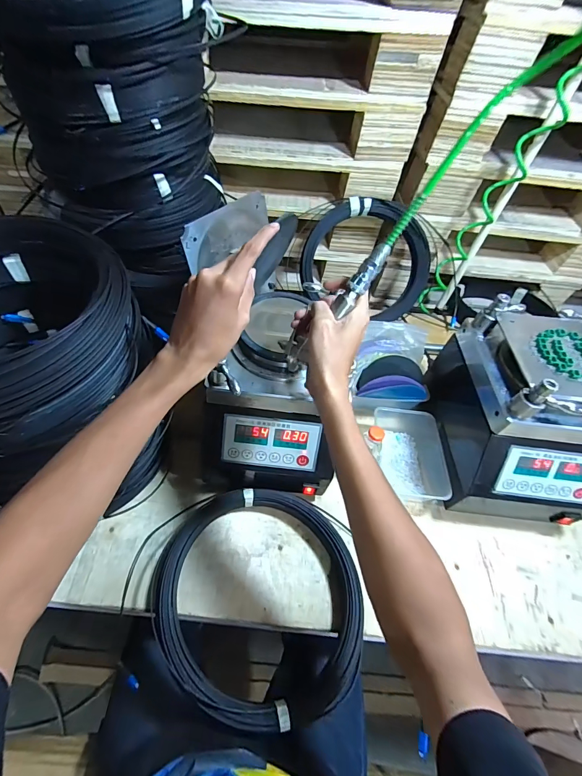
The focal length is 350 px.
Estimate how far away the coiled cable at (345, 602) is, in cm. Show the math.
Opposite edges: (253, 488), (253, 734)
Physical span: about 37.1 cm
Span in the image = 734 - 488 = 246 px
Distance = focal length * physical span / span in the image = 350 * 37.1 / 246 = 52.8 cm
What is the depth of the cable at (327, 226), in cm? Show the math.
Opposite edges: (299, 260), (430, 260)
Physical span: about 33.2 cm
Span in the image = 430 - 299 = 131 px
Distance = focal length * physical span / span in the image = 350 * 33.2 / 131 = 88.7 cm
